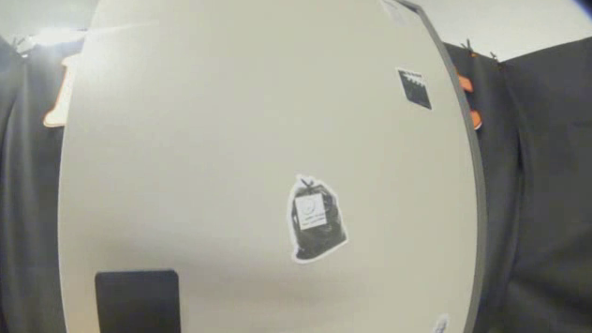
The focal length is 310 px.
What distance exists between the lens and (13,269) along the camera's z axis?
1.647 ft

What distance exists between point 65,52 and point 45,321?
0.936m

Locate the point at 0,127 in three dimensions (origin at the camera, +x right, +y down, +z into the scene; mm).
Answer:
(-832, -201, 588)

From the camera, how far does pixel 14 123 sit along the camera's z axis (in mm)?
624

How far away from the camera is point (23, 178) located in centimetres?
58.6

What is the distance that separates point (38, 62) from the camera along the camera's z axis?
0.701 metres

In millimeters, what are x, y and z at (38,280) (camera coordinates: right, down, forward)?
(-635, 301, 514)

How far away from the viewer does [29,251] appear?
53.2 cm

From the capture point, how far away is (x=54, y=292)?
51.6cm

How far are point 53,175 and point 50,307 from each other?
0.397 meters

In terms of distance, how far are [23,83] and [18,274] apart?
69.0 centimetres

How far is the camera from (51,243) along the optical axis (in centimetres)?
55.4

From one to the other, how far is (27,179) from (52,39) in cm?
60.3

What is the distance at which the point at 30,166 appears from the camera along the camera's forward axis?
60.0 centimetres
